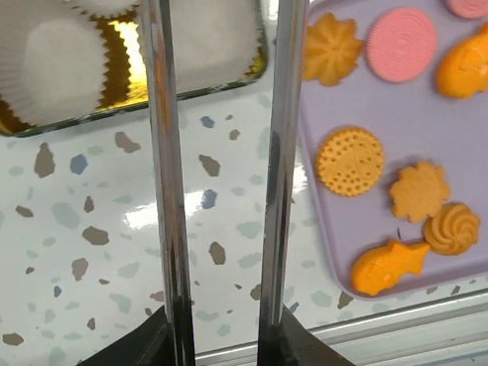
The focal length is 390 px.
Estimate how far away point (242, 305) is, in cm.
32.9
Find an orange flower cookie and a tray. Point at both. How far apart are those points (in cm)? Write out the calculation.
Orange flower cookie: pixel (419, 192), depth ≈ 27.4 cm
Tray: pixel (467, 137), depth ≈ 27.1 cm
Gap in the image plane ≈ 5.2 cm
Depth gap = 27.4 - 27.1 = 0.3 cm
Distance = sqrt(gap in the image plane^2 + depth gap^2) = sqrt(5.2^2 + 0.3^2) = 5.2 cm
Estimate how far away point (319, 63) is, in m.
0.248
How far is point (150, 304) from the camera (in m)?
0.330
